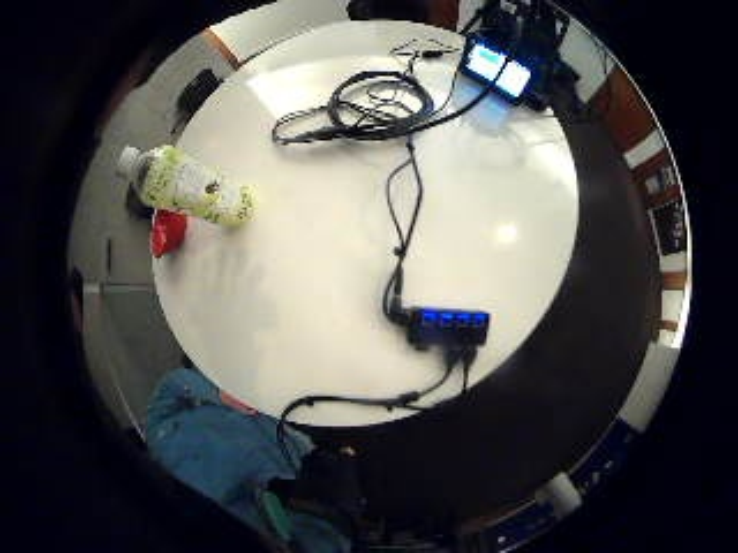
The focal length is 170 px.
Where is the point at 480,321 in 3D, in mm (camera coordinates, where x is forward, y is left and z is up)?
(172, -120, -62)

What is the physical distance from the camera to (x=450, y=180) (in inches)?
7.71

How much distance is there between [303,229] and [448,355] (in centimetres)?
23.5

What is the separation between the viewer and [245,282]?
0.22 m

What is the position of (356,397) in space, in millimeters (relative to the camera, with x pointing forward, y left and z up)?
(194, 24, -173)

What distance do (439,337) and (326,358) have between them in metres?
0.14

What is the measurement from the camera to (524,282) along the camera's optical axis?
18.1cm

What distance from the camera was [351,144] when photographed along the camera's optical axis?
0.21 meters

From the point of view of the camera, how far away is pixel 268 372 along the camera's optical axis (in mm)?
207

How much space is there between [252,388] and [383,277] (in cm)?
28.5

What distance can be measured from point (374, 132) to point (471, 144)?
139mm

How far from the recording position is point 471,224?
0.629 ft

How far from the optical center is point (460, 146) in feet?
0.65

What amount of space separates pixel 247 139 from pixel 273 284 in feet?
0.99

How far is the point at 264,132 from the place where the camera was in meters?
0.24

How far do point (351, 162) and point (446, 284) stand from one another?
19.6 cm

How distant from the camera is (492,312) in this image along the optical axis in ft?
0.61

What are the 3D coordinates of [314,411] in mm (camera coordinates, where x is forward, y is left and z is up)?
(196, 87, -211)
